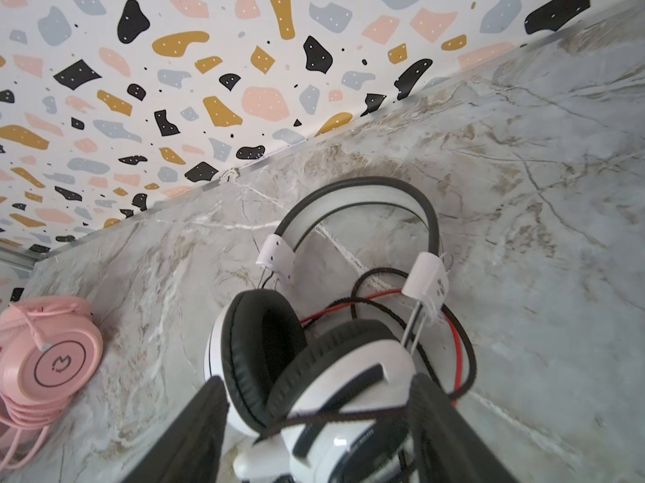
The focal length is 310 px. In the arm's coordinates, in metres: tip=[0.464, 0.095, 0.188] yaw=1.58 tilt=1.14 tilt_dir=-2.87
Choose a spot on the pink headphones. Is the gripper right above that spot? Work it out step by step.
Pink headphones: pixel (21, 379)
Spot straight below the gripper: (390, 409)
Offset right in the image ≈ -0.422 m
Offset up in the image ≈ 0.044 m
Image right, in the arm's axes = (cos(yaw), sin(yaw)) = (cos(1.58), sin(1.58)) = (-0.009, 1.000)
Image up, in the arm's axes = (-sin(yaw), cos(yaw)) = (-1.000, -0.009)
Move = offset right × image right + offset up × image up = -0.422 × (-0.009, 1.000) + 0.044 × (-1.000, -0.009) = (-0.040, -0.422) m
New position = tip + move = (0.464, 0.095) + (-0.040, -0.422) = (0.424, -0.327) m
Length of the move = √((-0.040)² + (-0.422)²) = 0.424 m
Lined up (within 0.02 m)? 0.424 ≥ 0.02, so no
